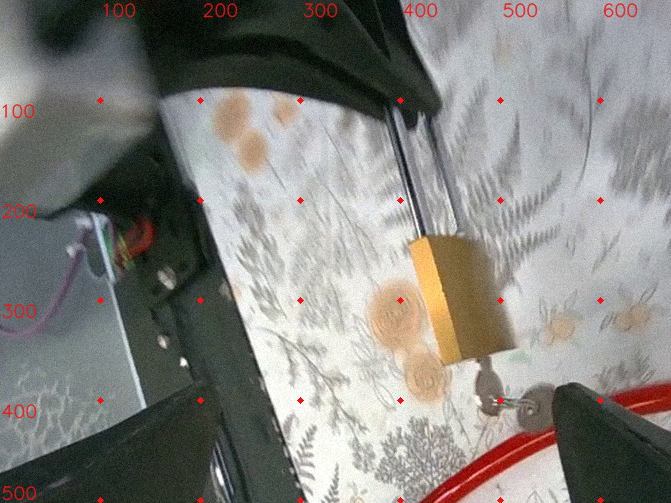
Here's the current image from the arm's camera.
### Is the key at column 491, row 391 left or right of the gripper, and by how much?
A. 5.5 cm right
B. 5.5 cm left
A.

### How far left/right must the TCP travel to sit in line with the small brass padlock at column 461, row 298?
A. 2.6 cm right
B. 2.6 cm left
A.

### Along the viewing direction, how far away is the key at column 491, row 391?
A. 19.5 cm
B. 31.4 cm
B.

